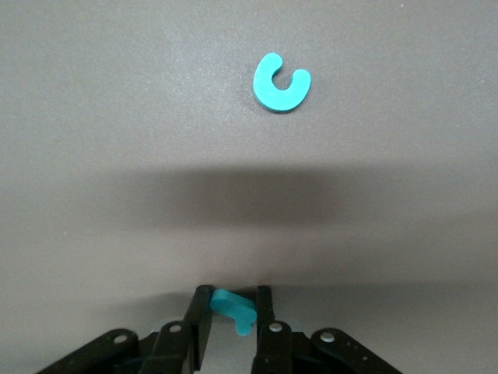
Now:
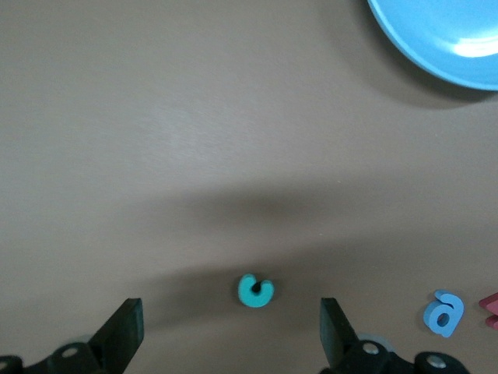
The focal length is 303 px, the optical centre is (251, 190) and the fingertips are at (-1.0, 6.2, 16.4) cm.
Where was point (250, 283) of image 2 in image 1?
[274, 68]
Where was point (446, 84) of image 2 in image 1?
out of view
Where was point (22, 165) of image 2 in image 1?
out of view
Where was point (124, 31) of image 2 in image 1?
out of view
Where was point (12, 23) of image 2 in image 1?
out of view
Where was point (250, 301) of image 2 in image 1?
[271, 100]
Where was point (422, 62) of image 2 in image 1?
out of view
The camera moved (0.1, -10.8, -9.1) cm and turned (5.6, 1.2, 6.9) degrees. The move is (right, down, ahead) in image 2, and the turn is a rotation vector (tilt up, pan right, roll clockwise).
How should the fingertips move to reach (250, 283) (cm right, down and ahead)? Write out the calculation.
Match in image 1: (274, 68)
Lens distortion: small
Without the rotation = (274, 68) rotated by (-5.6, -1.2, -6.9) degrees = (254, 100)
Shift in y = 100 - 283 = -183 px
Pixels from centre = 100 - 190 = -90 px
Depth = (focal length * move down - pixels from centre * move ahead) / shift = (303 * (-10.8) - (-90) * (-9.1)) / (-183) = (-3272.4 - 819) / (-183) = -4091.4 / (-183) = 22.4 cm
Right of the camera = (x - centre x) * depth / focal length = (250 - 251) * 22.4 / 303 = -0.1 cm
Down from the camera = (y - centre y) * depth / focal length = (283 - 190) * 22.4 / 303 = 6.9 cm
Offset = (right, down, depth) - fingertips = (-0.1, 6.9, 22.4) - (-1.0, 6.2, 16.4) = (0.9, 0.7, 6.0) cm
Is that point where the fingertips would close? no
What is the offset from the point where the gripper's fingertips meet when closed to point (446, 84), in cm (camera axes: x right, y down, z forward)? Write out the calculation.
Match in image 1: out of view, so can't triangulate
Estimated depth ~ 22.8 cm
Right of the camera ~ 14.9 cm
Down from the camera ~ -8.1 cm
Offset = (right, down, depth) - fingertips = (14.9, -8.1, 22.8) - (-1.0, 6.2, 16.4) = (15.9, -14.3, 6.4) cm
Is that point where the fingertips would close? no
